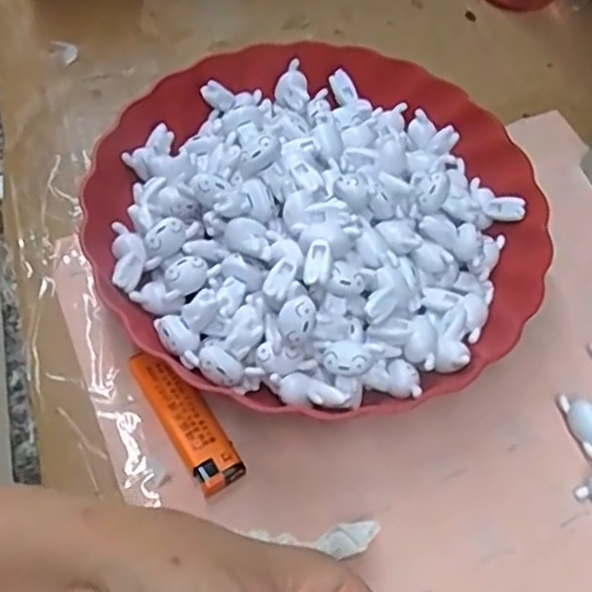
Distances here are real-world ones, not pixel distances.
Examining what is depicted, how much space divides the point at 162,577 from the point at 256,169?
220mm

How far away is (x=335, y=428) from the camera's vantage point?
1.182ft

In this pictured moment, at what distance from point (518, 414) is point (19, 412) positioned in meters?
0.260

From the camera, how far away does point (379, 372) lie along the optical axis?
35.4 centimetres

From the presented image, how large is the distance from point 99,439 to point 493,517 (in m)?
0.198

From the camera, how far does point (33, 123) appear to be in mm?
464

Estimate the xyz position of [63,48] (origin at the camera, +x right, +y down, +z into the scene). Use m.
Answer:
(-0.164, -0.175, 0.500)

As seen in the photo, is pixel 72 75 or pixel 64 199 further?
pixel 72 75

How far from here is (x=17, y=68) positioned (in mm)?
486

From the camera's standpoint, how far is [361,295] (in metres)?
0.355

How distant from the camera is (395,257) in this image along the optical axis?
367mm

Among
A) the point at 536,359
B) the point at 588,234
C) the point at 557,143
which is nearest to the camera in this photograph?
the point at 536,359

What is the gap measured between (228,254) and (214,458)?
0.346 feet

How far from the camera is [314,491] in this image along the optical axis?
344 mm

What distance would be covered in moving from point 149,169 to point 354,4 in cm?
26.1

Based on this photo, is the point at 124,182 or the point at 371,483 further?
the point at 124,182

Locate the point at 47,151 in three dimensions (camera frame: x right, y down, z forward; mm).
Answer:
(-160, -93, 453)

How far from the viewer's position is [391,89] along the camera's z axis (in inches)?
17.70

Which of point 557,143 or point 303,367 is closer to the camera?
point 303,367

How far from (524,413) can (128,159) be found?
26.0 cm

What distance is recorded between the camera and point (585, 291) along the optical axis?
41.4 cm

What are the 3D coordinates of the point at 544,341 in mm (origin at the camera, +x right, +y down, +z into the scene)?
(140, 26, 393)

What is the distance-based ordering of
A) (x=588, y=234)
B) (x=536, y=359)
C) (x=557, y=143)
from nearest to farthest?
(x=536, y=359) < (x=588, y=234) < (x=557, y=143)
